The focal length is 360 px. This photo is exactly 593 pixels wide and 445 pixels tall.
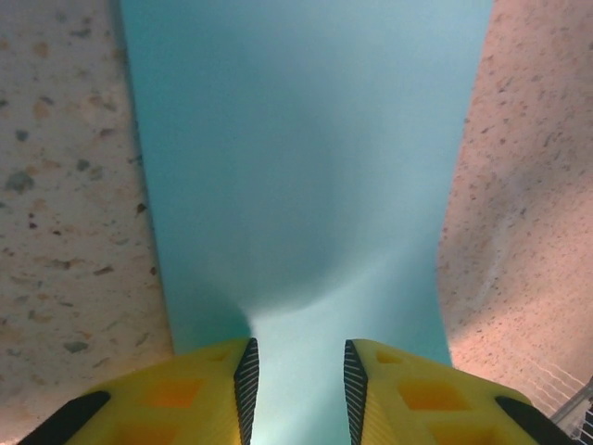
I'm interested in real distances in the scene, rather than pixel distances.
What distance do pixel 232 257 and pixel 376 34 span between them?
0.200ft

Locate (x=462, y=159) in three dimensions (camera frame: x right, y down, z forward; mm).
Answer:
(55, -21, 119)

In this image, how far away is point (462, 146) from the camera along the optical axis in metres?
0.117

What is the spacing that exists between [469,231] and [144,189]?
12.1 centimetres

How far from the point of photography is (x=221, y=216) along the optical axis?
0.079 metres

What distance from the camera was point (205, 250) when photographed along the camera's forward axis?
0.262 feet

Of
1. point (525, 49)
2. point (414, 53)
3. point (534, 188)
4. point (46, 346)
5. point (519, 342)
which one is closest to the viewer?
point (46, 346)

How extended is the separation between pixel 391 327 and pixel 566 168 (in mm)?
117

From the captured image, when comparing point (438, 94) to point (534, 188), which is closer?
point (438, 94)

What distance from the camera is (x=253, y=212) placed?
0.083 meters

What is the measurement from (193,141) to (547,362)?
1.178 ft

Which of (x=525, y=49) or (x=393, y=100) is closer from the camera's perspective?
(x=393, y=100)

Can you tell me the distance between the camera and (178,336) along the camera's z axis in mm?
85

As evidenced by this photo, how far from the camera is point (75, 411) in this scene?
0.189 feet

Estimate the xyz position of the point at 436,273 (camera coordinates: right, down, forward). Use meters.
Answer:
(0.055, 0.020, 0.140)

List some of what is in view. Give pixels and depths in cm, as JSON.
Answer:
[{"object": "paper", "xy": [296, 167], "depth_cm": 8.4}]

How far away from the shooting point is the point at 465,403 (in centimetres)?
6.0

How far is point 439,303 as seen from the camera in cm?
15.2
